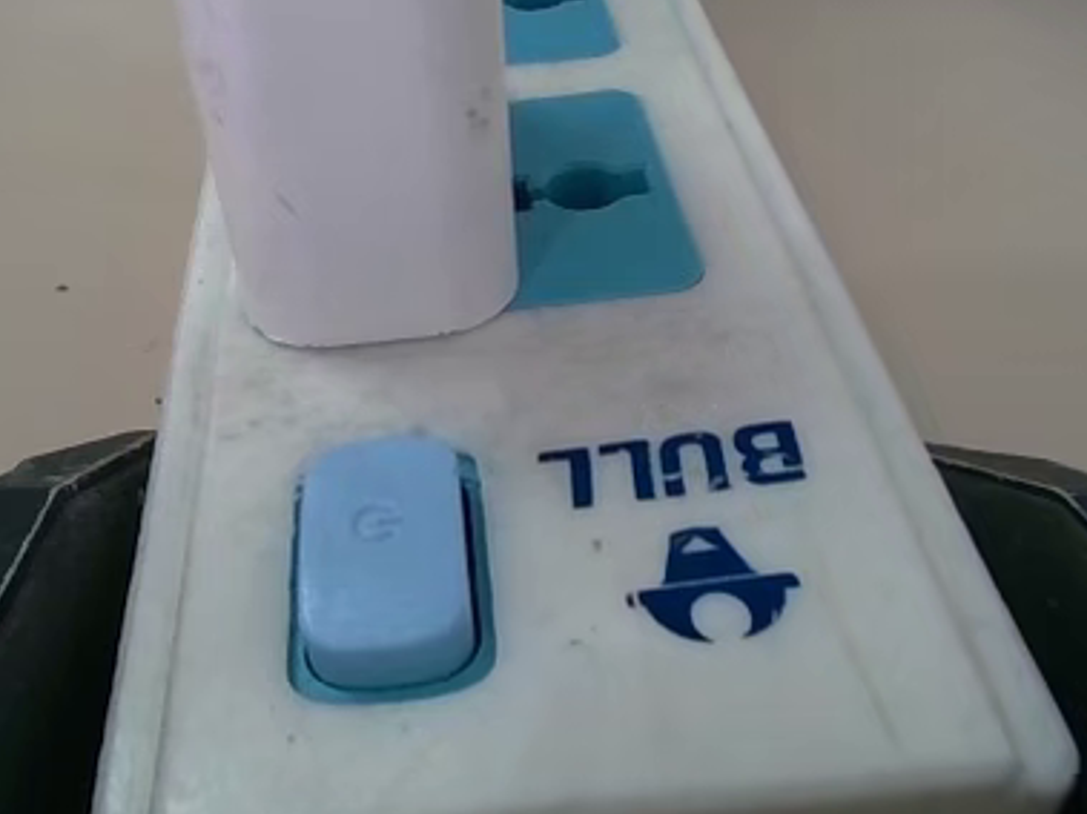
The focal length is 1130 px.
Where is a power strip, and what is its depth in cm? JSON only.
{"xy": [755, 683], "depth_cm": 6.5}
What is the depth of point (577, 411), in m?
0.08
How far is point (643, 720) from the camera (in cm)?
6.4
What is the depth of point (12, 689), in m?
0.07
